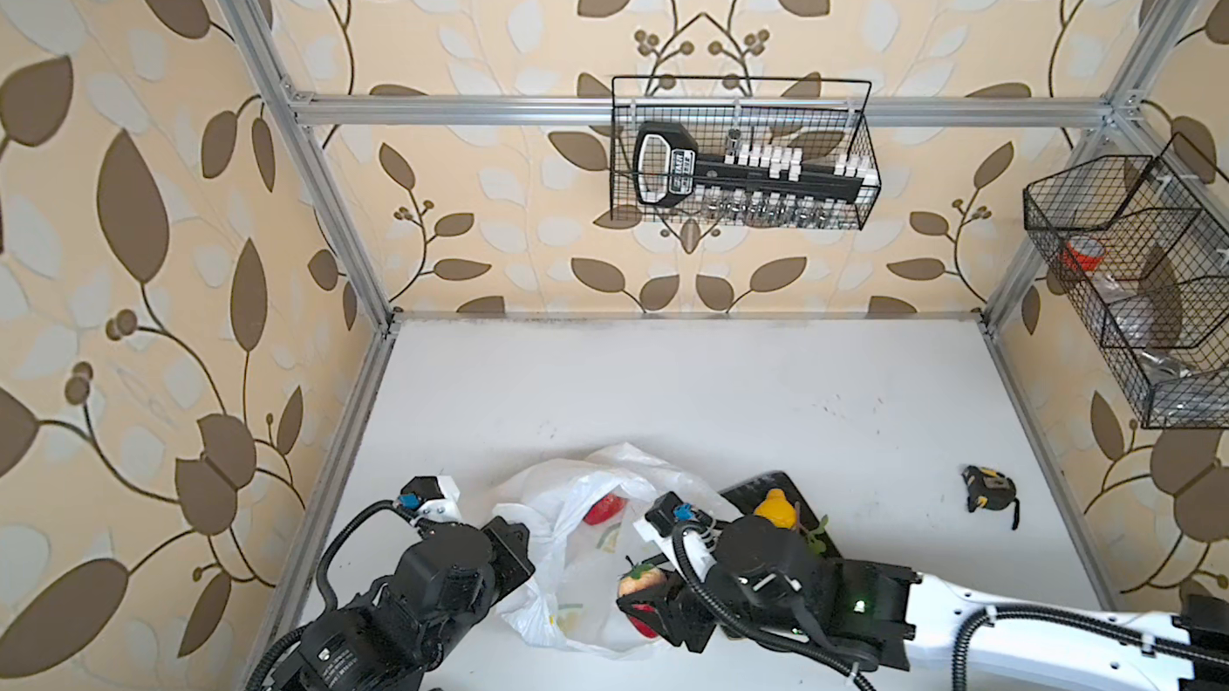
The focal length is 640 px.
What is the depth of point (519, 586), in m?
0.634
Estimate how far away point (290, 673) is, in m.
0.472
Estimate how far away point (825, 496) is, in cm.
98.3
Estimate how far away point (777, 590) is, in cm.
53.0
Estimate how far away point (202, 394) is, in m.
0.792
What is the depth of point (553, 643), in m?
0.702
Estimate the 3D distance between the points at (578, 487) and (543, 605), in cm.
13.2
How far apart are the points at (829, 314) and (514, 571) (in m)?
0.869
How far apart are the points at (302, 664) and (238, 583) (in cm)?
48.0
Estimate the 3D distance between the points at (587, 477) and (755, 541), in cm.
26.1
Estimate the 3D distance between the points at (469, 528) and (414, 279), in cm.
80.0
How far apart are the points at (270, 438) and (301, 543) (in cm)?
18.0
